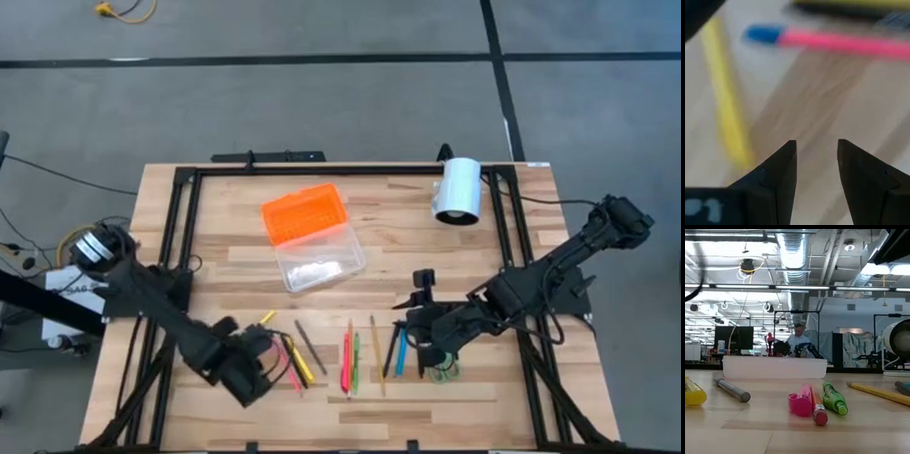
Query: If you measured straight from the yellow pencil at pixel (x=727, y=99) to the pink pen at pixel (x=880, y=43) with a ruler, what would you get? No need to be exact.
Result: 11 cm
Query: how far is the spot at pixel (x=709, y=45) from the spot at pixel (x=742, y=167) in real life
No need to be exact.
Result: 9 cm
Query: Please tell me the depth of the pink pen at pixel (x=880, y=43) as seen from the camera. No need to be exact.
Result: 14 cm
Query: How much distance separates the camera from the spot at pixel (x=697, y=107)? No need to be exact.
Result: 15 cm
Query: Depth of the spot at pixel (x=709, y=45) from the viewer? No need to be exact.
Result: 14 cm
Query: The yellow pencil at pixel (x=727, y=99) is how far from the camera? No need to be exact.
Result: 15 cm
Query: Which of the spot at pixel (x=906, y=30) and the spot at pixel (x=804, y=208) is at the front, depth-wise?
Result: The spot at pixel (x=906, y=30)
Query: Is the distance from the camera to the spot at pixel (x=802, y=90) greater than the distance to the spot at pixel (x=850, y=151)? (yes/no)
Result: Yes
